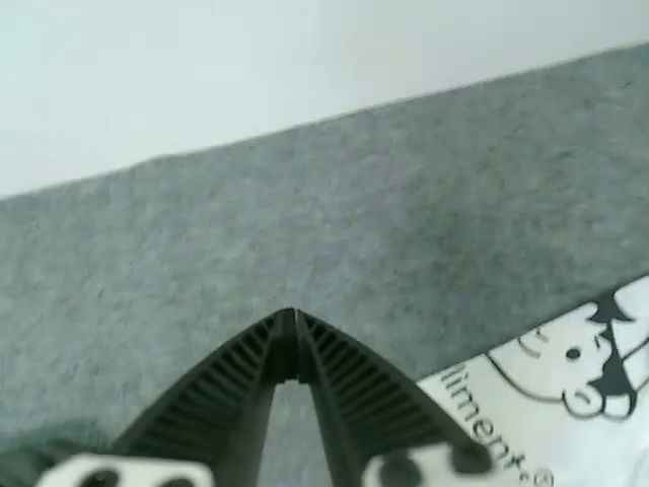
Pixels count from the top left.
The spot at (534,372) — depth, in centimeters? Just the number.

31.2

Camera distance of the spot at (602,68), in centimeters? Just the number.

40.9

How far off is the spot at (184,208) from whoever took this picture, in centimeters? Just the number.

41.3

